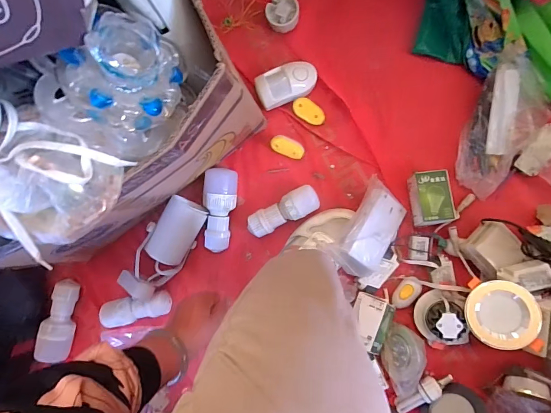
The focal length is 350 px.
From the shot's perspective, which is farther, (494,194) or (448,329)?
(494,194)

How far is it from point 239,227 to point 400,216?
279 mm

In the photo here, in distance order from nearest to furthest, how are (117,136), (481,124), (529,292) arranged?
1. (117,136)
2. (529,292)
3. (481,124)

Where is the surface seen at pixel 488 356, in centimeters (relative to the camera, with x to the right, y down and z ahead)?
(34.7, 24.4, 56.3)

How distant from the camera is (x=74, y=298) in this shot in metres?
0.66

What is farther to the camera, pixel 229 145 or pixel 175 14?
pixel 229 145

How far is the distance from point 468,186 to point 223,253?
0.44 m

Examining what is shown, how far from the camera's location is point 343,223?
56.1 centimetres

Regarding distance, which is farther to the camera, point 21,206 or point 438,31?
point 438,31

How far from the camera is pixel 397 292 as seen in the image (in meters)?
0.59

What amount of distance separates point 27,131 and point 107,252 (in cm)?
38.5

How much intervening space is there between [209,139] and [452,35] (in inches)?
17.62

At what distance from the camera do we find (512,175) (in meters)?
0.57

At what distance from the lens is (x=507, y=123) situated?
1.844ft

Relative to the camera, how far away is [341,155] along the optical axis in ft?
2.05

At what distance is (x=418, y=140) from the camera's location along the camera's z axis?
596 millimetres

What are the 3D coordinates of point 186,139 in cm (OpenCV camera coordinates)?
(-10.2, -7.6, 39.2)

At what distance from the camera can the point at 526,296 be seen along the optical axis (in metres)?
0.49

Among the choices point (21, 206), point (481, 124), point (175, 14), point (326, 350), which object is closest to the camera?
point (326, 350)

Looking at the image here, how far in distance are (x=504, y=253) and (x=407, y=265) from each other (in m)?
0.14

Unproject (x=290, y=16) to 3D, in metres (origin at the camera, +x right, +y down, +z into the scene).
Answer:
(0.026, -0.336, 0.610)

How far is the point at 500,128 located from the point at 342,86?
10.51 inches

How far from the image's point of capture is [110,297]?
67.8cm
